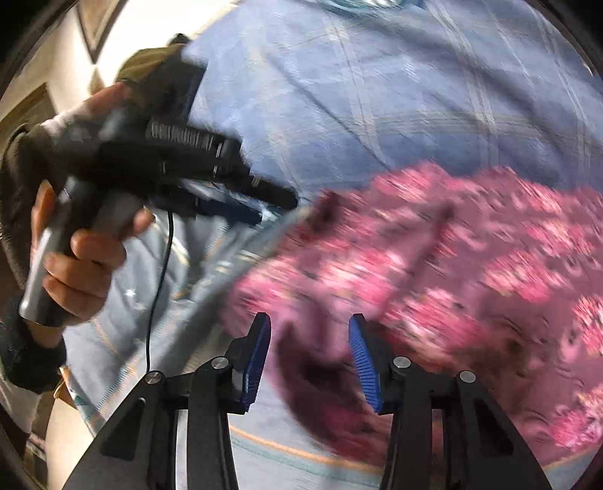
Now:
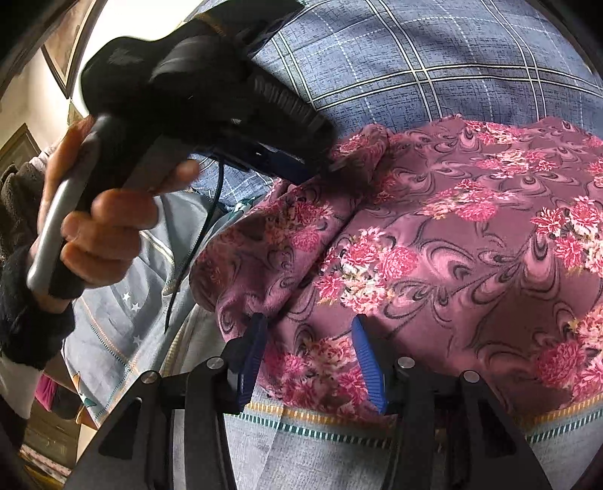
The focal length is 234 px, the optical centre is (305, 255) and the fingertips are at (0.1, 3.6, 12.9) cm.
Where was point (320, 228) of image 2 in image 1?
[385, 279]
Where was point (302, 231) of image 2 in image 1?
[365, 279]
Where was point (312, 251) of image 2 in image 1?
[378, 304]
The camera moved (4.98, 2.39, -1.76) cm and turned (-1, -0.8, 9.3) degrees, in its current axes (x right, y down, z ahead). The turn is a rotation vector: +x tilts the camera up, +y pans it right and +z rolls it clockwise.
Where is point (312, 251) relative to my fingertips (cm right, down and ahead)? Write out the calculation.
Same point in image 1: (378, 304)
Lens distortion: small
Without the rotation = (378, 304) rotated by (1, 0.8, -9.3) degrees = (388, 287)
Shift in x = 388 - 312 = 76 px
Pixels from centre = 388 - 305 = 83 px
Depth = (focal length * move right - pixels from centre * move ahead) / shift = (234 * 4.98 - 83 * (-1.76)) / 76 = (1165.32 - (-146.08)) / 76 = 1311.4 / 76 = 17.3 cm
Right of the camera = (x - centre x) * depth / focal length = (312 - 305) * 17.3 / 234 = 0.5 cm
Down from the camera = (y - centre y) * depth / focal length = (251 - 255) * 17.3 / 234 = -0.3 cm
From the fingertips = (right, down, depth) - fingertips = (0.5, -0.3, 17.3) - (0.1, 3.6, 12.9) = (0.4, -3.9, 4.4) cm
Is that point where the fingertips would close? no
